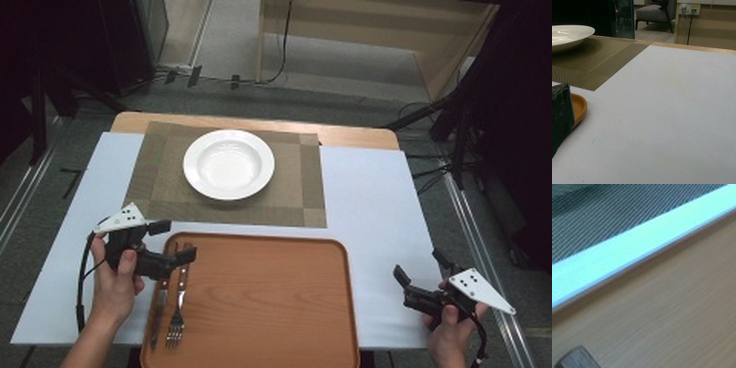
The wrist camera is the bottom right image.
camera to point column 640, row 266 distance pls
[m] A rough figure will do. 0.21m.
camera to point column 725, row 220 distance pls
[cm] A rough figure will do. 27cm.
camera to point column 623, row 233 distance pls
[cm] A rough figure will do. 24cm.
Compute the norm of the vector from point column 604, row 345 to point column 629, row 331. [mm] 17mm.
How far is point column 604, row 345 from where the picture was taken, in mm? 185mm.
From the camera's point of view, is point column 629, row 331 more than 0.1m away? Yes.
